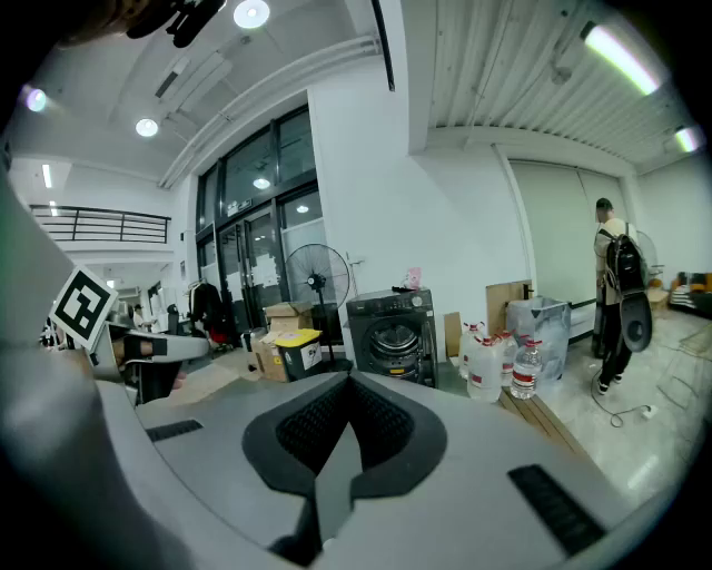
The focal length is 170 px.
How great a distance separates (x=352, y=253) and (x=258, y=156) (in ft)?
9.712

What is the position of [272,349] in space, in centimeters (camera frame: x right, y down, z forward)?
(-83.5, 62.4, 162.0)

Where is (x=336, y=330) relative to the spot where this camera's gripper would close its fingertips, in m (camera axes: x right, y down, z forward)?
(-0.217, 0.544, 2.322)

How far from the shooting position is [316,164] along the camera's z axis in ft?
6.300

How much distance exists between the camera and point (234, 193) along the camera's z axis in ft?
9.070

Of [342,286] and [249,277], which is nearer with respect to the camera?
[342,286]

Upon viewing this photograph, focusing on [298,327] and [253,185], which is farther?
[253,185]

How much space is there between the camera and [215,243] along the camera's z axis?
9.242 feet

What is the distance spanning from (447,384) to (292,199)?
3188mm

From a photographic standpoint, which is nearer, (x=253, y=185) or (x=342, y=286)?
(x=342, y=286)

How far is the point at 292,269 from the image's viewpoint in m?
2.435

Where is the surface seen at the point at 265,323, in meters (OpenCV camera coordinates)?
(-1.496, 0.588, 2.708)

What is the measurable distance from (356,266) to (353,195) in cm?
85.8

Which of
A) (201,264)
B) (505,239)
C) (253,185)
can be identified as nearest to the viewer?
(505,239)

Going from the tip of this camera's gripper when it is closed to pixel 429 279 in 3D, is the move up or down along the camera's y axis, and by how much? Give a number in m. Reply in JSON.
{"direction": "up", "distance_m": 0.154}

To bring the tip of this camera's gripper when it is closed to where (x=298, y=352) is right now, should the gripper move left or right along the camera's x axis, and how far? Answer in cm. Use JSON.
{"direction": "left", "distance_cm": 46.2}

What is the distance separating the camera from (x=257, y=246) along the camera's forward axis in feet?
8.657

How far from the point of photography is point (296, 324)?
6.520 ft

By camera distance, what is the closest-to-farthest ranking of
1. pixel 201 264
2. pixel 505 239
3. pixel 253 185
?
pixel 505 239 < pixel 253 185 < pixel 201 264

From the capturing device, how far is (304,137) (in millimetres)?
2324

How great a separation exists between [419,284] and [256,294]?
2.663m

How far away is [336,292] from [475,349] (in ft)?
4.939

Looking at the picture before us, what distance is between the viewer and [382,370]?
3.865ft

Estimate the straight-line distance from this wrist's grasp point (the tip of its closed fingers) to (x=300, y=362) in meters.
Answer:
1.507

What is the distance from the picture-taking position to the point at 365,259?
6.142ft

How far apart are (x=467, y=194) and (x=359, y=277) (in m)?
1.575

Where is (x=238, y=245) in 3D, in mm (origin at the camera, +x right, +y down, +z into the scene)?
(-2063, -803, 2691)
